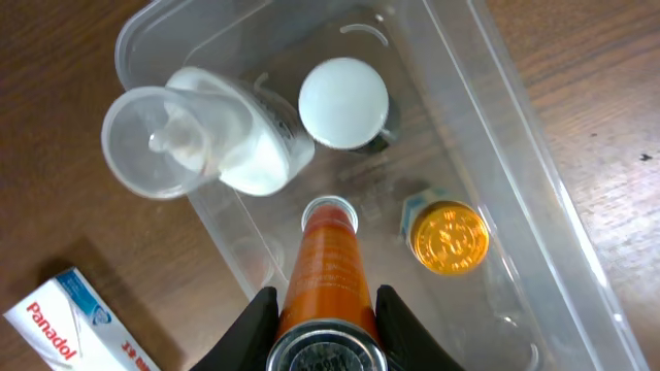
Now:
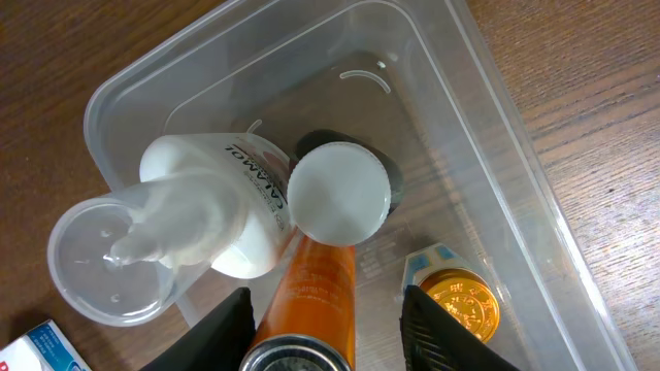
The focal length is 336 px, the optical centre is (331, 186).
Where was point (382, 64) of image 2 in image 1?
[379, 17]
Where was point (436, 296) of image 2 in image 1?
[431, 224]
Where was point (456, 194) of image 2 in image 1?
[451, 141]
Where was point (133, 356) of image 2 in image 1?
[151, 301]
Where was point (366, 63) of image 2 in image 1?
[365, 17]
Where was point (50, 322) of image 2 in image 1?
[74, 269]
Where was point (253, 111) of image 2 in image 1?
[259, 66]
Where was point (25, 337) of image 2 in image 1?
[54, 280]
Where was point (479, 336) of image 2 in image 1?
[470, 261]
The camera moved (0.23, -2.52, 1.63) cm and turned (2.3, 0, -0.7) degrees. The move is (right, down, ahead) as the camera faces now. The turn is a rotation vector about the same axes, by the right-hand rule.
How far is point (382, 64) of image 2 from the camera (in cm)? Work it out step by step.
In image 1: (379, 17)
Lens distortion: small
Without the rotation = (379, 17) rotated by (-2.3, 0, 0.7) degrees = (380, 34)
Shift in y = 34 - 64 = -30 px
Pixels from centre = 34 - 186 = -152 px
Depth = (focal length * move down - pixels from centre * move ahead) / shift = (336 * (-2.52) - (-152) * 1.63) / (-30) = (-846.72 - (-247.76)) / (-30) = -598.96 / (-30) = 20.0 cm
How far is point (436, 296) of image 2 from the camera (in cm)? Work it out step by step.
In image 1: (431, 224)
Lens distortion: small
Without the rotation = (431, 224) rotated by (-2.3, 0, 0.7) degrees = (431, 239)
Shift in y = 239 - 296 = -57 px
Pixels from centre = 239 - 186 = 53 px
Depth = (focal length * move down - pixels from centre * move ahead) / shift = (336 * (-2.52) - 53 * 1.63) / (-57) = (-846.72 - 86.39) / (-57) = -933.11 / (-57) = 16.4 cm
